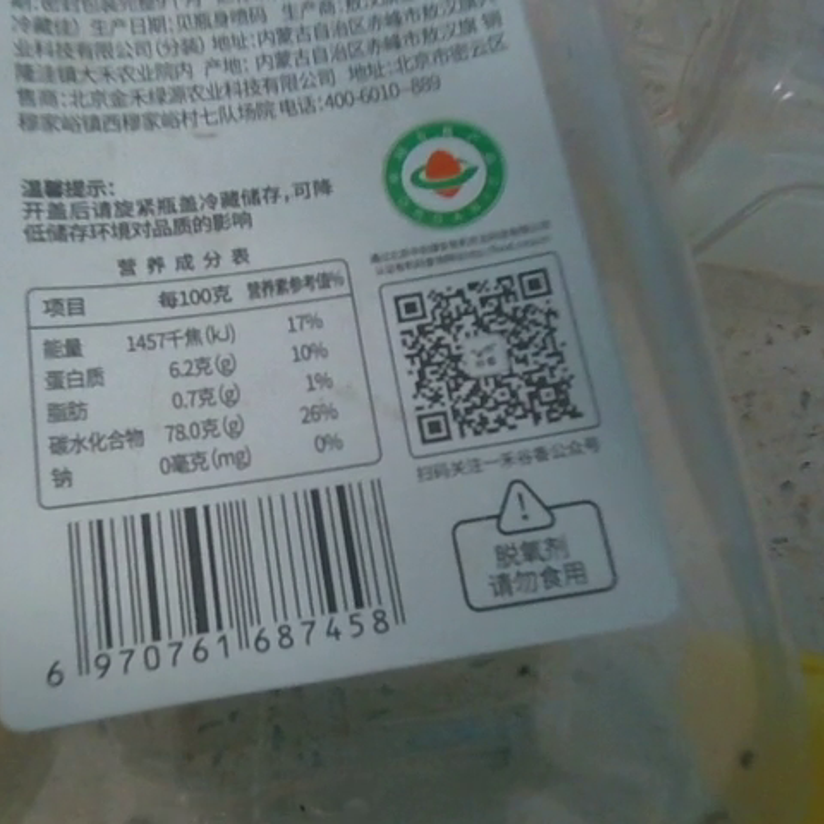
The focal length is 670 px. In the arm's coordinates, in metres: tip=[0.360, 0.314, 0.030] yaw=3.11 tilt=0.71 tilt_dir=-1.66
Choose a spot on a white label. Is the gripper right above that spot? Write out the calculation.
White label: pixel (313, 436)
Spot straight below the gripper: (335, 668)
Offset right in the image ~ -0.004 m
Offset up in the image ~ 0.025 m
Image right, in the arm's axes = (cos(yaw), sin(yaw)) = (cos(3.11), sin(3.11)) = (-1.000, 0.032)
Image up, in the arm's axes = (-sin(yaw), cos(yaw)) = (-0.032, -1.000)
Move = offset right * image right + offset up * image up = -0.004 * (-1.000, 0.032) + 0.025 * (-0.032, -1.000) = (0.003, -0.025) m
Target = tip + move = (0.360, 0.314) + (0.003, -0.025) = (0.363, 0.289) m
Length of the move = sqrt(0.003**2 + (-0.025)**2) = 0.025 m
Lined up (within 0.02 m)? 0.025 >= 0.02, so no
